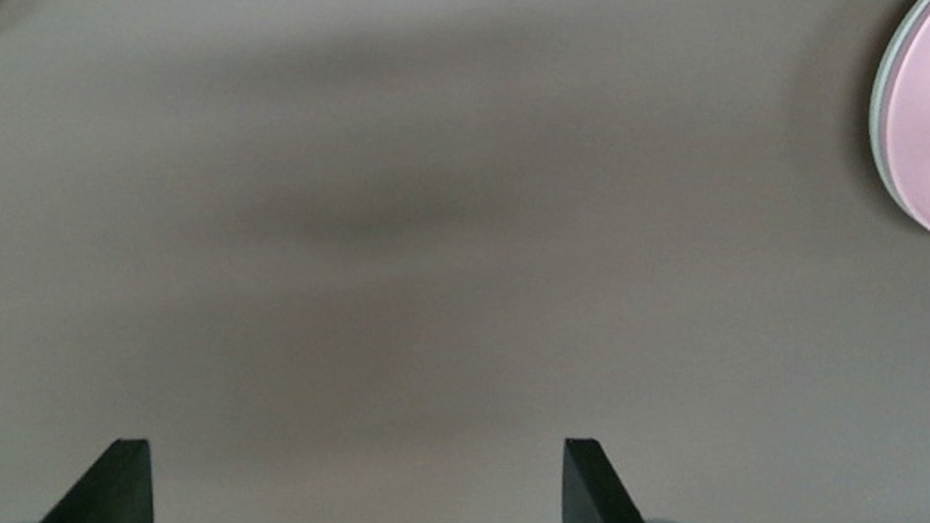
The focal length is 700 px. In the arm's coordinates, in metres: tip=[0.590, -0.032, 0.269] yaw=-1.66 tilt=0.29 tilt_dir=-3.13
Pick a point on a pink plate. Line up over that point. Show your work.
Pink plate: at (923, 94)
Where the gripper would land: (369, 128)
Offset right in the image: about 0.334 m
Offset up in the image: about 0.013 m
Image right, in the arm's axes = (cos(yaw), sin(yaw)) = (cos(-1.66), sin(-1.66)) = (-0.089, -0.996)
Image up, in the arm's axes = (-sin(yaw), cos(yaw)) = (0.996, -0.089)
Move = offset right * image right + offset up * image up = 0.334 * (-0.089, -0.996) + 0.013 * (0.996, -0.089) = (-0.017, -0.334) m
Goal = tip + move = (0.590, -0.032) + (-0.017, -0.334) = (0.573, -0.366) m
Distance to move = sqrt((-0.017)^2 + (-0.334)^2) = 0.334 m
Lined up before moving (within 0.02 m)? 0.334 >= 0.02, so no
